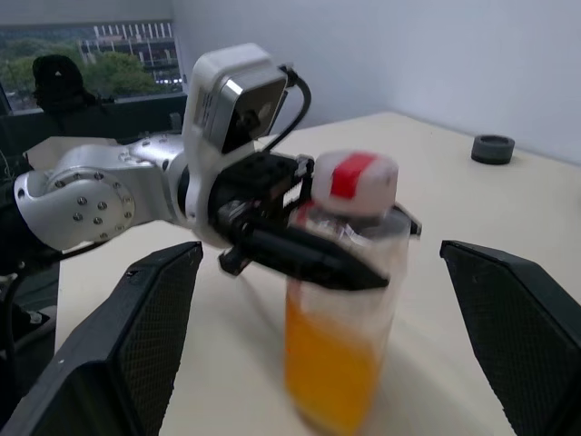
Using depth, how far is the point at (231, 340) from the point at (204, 334)?
Answer: 1.0 inches
Tell me the distance between the camera and the point at (204, 334).
Answer: 12.3 inches
Would you say the point at (478, 297) lies more than 2 inches from where the camera is? Return a boolean.
Answer: true
Which of the two, the point at (165, 357) or the point at (83, 226), is further from the camera?
Answer: the point at (83, 226)
depth of the point at (508, 383)
Answer: 2.9 inches
